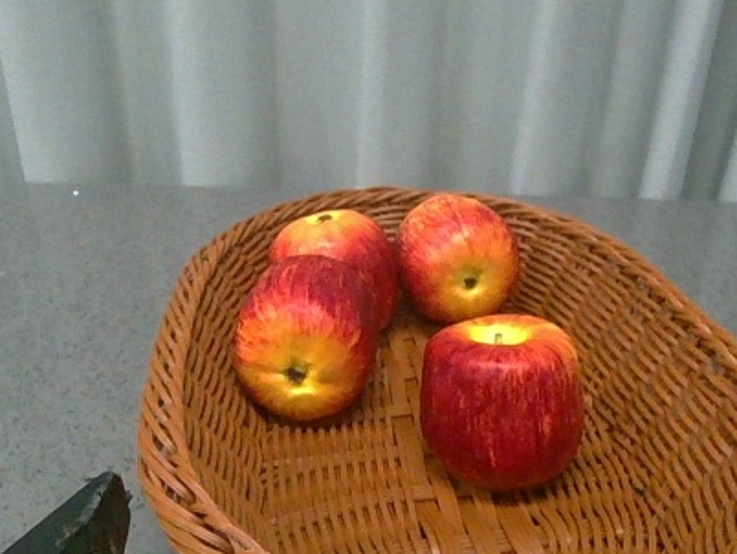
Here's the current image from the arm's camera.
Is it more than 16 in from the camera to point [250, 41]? yep
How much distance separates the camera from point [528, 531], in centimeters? ~27.6 cm
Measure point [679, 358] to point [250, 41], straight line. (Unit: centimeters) ~47.2 cm
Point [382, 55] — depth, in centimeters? ~62.7 cm
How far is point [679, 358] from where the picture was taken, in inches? ~12.6 in
